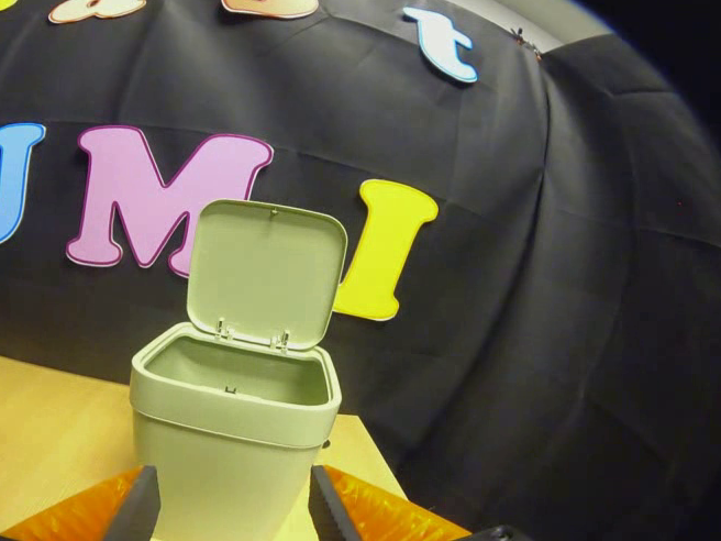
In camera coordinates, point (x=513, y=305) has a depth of 29.7 in.
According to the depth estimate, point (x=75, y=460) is 13.4 in from the camera.
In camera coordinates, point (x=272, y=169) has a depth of 22.8 in.
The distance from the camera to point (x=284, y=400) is 18.7 in.
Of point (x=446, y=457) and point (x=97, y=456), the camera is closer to point (x=97, y=456).
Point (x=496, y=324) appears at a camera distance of 30.6 in.
